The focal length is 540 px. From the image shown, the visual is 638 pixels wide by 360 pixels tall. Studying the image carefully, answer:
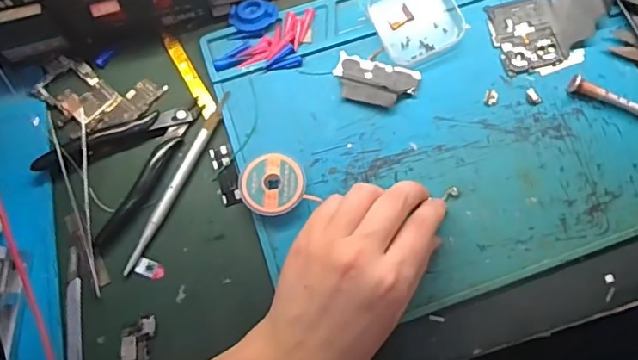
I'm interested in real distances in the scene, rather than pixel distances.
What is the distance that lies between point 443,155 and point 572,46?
0.134 meters

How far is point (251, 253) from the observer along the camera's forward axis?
37.6 centimetres

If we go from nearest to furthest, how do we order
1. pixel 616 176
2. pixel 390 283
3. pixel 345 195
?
1. pixel 390 283
2. pixel 345 195
3. pixel 616 176

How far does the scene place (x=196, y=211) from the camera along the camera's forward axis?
0.386m

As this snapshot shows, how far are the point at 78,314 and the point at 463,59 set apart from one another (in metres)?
0.327

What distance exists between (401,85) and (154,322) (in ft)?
0.785

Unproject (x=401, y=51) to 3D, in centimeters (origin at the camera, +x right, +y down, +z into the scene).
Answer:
(6.3, -9.8, 40.3)

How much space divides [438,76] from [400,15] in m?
0.056

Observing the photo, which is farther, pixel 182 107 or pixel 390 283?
pixel 182 107

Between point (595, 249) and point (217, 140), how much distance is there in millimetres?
279

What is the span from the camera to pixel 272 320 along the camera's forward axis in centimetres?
32.8

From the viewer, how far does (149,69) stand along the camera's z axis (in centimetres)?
41.2

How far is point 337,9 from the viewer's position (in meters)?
0.414

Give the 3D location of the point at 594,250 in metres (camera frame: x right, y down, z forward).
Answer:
(0.191, 0.049, 0.363)

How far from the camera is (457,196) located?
1.234 ft

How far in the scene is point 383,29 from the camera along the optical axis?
402 millimetres

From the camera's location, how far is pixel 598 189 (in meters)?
0.372

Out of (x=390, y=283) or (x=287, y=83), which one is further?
(x=287, y=83)

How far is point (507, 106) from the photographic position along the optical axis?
15.36 inches

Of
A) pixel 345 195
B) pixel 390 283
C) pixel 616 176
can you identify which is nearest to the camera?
pixel 390 283

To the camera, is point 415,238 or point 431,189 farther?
point 431,189

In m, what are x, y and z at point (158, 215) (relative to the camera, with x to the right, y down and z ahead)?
(-0.111, 0.025, 0.380)

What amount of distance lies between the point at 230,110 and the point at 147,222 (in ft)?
0.324
